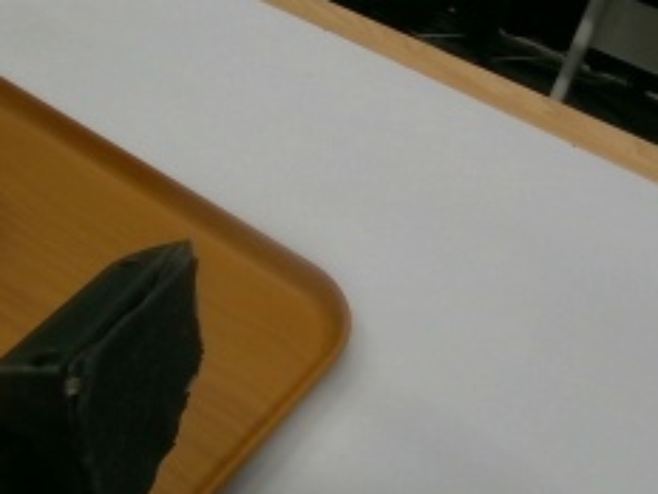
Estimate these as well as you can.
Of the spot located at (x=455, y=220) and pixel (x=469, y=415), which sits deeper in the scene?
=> It would be the spot located at (x=455, y=220).
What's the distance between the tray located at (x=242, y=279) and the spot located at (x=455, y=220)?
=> Estimated: 118mm.
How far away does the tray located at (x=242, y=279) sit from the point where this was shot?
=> Approximately 255mm.
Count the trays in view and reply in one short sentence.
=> There is one tray in view.
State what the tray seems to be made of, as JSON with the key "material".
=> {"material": "wood or wood-look laminate"}
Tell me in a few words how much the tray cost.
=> Can't tell from the photo.
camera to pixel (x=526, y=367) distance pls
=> The camera is 246mm from pixel (x=526, y=367).
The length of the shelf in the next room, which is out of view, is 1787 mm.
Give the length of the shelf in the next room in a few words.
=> 1787 mm
